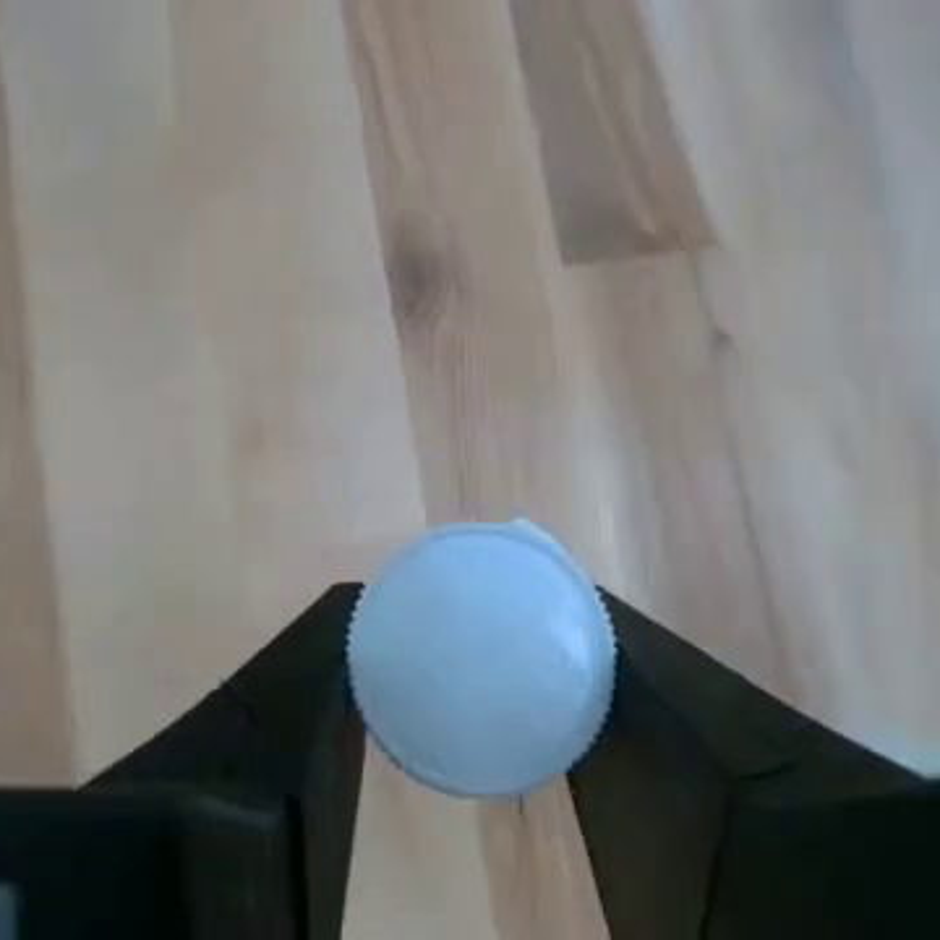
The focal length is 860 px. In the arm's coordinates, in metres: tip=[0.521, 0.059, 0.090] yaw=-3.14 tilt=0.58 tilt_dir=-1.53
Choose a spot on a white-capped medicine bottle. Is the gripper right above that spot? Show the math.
White-capped medicine bottle: pixel (481, 654)
Spot straight below the gripper: (455, 621)
Gap right in the picture ≈ 0.002 m
Gap up in the picture ≈ -0.004 m
Picture right, in the arm's axes = (cos(yaw), sin(yaw)) = (cos(-3.14), sin(-3.14)) = (-1.000, -0.002)
Picture up, in the arm's axes = (-sin(yaw), cos(yaw)) = (0.002, -1.000)
Move = gap right × picture right + gap up × picture up = 0.002 × (-1.000, -0.002) + (-0.004) × (0.002, -1.000) = (-0.002, 0.004) m
New position = tip + move = (0.521, 0.059) + (-0.002, 0.004) = (0.519, 0.063) m
Distance to move = √((-0.002)² + 0.004²) = 0.004 m
Lined up (within 0.02 m)? 0.004 < 0.02, so yes
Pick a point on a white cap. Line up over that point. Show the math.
White cap: pixel (390, 719)
Spot straight below the gripper: (455, 621)
Gap right in the picture ≈ -0.008 m
Gap up in the picture ≈ -0.011 m
Picture right, in the arm's axes = (cos(yaw), sin(yaw)) = (cos(-3.14), sin(-3.14)) = (-1.000, -0.002)
Picture up, in the arm's axes = (-sin(yaw), cos(yaw)) = (0.002, -1.000)
Move = gap right × picture right + gap up × picture up = -0.008 × (-1.000, -0.002) + (-0.011) × (0.002, -1.000) = (0.008, 0.011) m
New position = tip + move = (0.521, 0.059) + (0.008, 0.011) = (0.529, 0.070) m
Distance to move = √(0.008² + 0.011²) = 0.014 m
Lined up before moving (within 0.02 m)? 0.014 < 0.02, so yes
